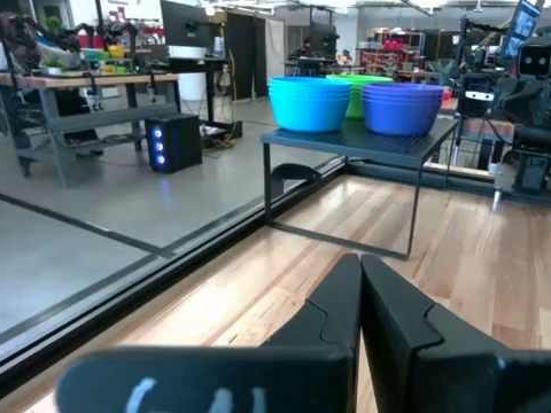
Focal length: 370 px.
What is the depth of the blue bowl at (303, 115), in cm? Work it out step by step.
Actual span ≈ 10.4 cm
Opposite edges: (273, 112), (345, 115)
Span in the image = √((345 - 273)² + (115 - 112)²) = 72 px
Distance = focal length × actual span / span in the image = 370 × 10.4 / 72 = 53.4 cm
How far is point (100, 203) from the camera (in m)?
2.700
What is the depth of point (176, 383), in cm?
3.5
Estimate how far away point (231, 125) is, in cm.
440.1
